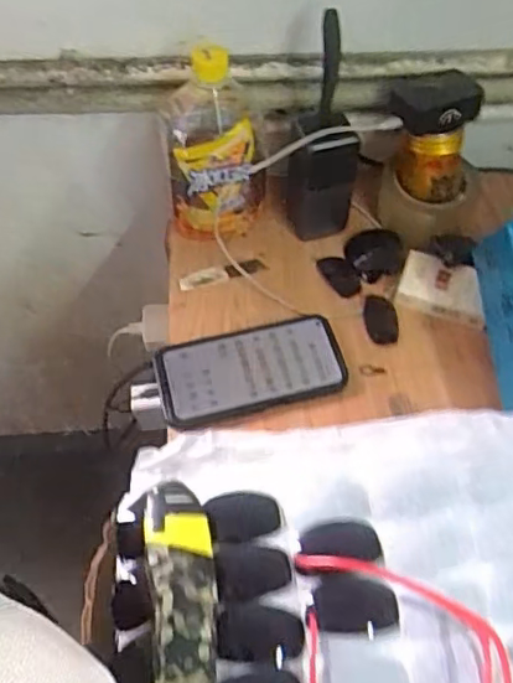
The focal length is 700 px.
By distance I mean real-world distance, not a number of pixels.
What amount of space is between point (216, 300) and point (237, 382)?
4.24 inches

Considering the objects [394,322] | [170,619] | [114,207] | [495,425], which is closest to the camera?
[170,619]

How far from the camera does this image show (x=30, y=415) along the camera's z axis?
1.245 meters

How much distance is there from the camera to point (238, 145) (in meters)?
0.614

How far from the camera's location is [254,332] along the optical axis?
64.7 centimetres

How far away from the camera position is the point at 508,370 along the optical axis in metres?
0.556

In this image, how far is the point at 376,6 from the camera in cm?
66.1

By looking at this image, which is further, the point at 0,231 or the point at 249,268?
the point at 0,231

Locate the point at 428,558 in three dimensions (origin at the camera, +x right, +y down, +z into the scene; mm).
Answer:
(110, 138, 452)

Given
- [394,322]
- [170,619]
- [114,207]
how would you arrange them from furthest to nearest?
[114,207] > [394,322] > [170,619]

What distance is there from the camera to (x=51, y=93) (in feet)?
2.158

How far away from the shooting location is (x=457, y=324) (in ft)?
2.188

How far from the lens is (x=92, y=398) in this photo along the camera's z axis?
1216mm

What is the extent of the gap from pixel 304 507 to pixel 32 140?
478 millimetres

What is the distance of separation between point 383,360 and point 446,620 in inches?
11.00

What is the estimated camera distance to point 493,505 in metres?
0.446

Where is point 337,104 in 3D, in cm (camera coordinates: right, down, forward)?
(8.1, -23.7, 67.8)

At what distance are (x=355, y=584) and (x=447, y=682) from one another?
0.073m

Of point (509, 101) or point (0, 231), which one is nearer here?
point (509, 101)

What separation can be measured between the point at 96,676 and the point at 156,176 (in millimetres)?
637

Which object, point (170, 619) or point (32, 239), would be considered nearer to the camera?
point (170, 619)

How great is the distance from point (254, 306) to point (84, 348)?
48.1cm

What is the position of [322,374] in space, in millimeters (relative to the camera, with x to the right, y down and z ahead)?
(59, 29, 618)
